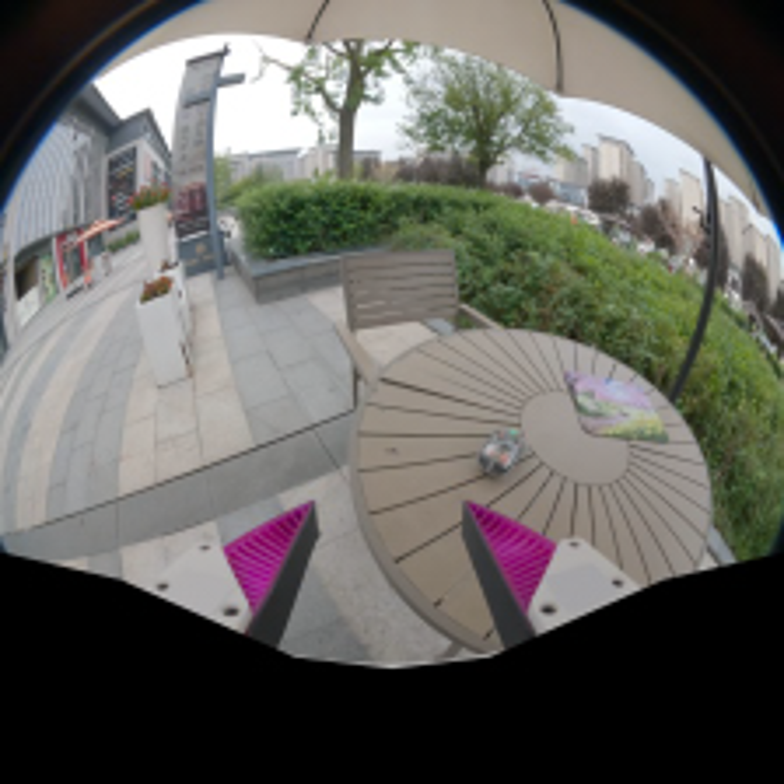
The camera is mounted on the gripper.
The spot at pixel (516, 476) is zero centimetres above the table.
